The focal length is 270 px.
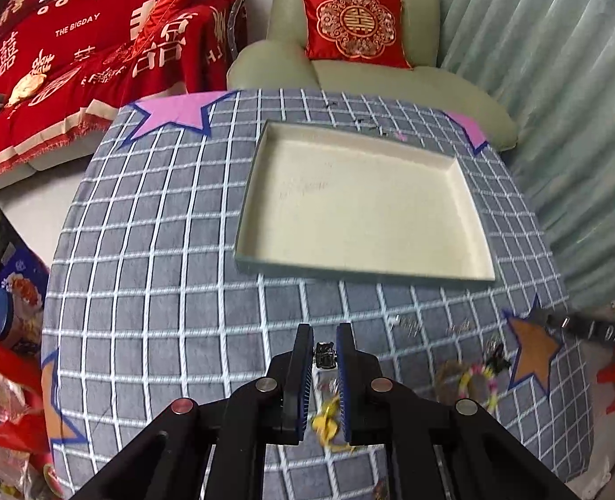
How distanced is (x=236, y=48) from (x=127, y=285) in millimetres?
785

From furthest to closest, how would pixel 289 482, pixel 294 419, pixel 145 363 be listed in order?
1. pixel 145 363
2. pixel 289 482
3. pixel 294 419

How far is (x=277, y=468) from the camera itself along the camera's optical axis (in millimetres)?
176

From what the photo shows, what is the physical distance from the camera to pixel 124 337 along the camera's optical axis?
0.211 metres

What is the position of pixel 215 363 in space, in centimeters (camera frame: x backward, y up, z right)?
(-21.6, -9.8, -8.2)

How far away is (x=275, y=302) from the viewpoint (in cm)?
25.1

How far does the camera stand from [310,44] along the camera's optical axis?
77.9cm

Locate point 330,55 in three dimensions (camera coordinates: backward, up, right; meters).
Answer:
(-0.790, 0.690, 0.069)

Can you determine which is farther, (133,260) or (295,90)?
(295,90)

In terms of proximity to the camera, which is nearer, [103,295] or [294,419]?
[294,419]

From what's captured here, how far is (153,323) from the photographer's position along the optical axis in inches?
8.80

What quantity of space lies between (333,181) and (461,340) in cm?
24.1

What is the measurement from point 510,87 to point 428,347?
43.64 inches

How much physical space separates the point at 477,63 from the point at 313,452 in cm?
139.9

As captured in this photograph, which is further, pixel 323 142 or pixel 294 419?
pixel 323 142

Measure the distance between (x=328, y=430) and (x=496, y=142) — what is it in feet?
3.125

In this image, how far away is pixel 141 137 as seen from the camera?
0.343m

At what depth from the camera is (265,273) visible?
257mm

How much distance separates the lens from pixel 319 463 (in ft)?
0.598

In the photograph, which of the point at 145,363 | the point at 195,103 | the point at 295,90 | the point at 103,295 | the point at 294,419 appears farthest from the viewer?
the point at 295,90

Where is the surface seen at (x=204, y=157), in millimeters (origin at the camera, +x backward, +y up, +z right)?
(-332, 124, -137)

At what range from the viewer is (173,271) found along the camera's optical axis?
0.252 m

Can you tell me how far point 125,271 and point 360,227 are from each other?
0.263 m
